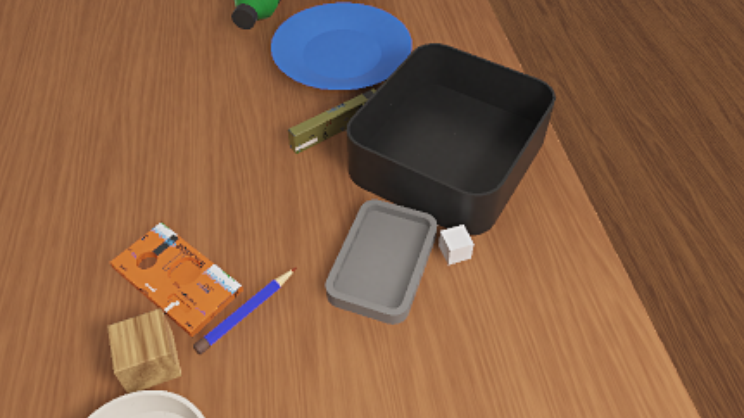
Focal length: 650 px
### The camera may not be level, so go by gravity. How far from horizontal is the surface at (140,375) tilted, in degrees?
90

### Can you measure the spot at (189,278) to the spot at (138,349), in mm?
98

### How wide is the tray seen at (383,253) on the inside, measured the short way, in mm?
64

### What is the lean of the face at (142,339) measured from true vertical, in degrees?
90

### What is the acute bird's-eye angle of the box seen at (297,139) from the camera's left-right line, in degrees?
36

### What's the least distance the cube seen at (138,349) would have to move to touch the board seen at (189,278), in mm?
7

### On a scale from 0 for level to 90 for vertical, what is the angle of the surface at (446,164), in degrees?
0

